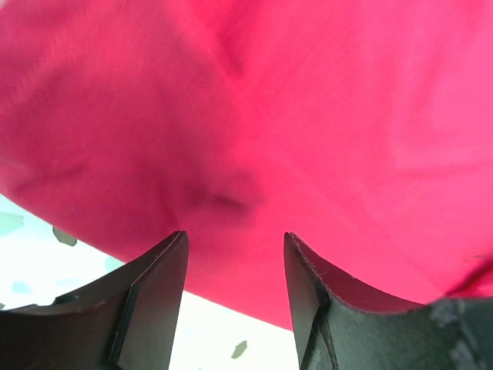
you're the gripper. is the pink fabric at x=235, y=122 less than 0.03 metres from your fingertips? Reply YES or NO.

NO

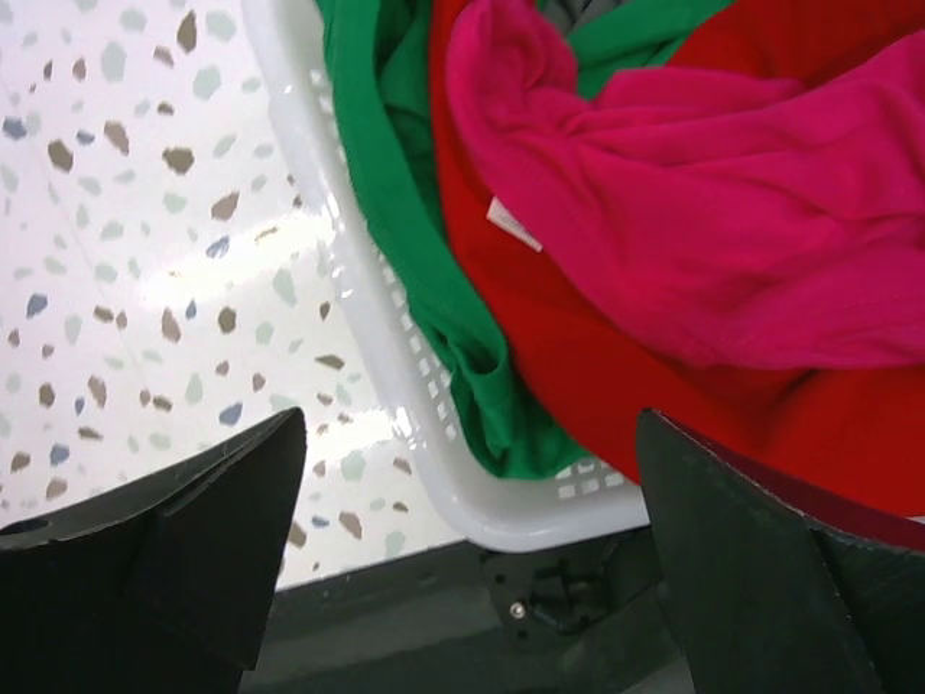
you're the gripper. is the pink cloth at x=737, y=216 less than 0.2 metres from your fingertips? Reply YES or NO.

YES

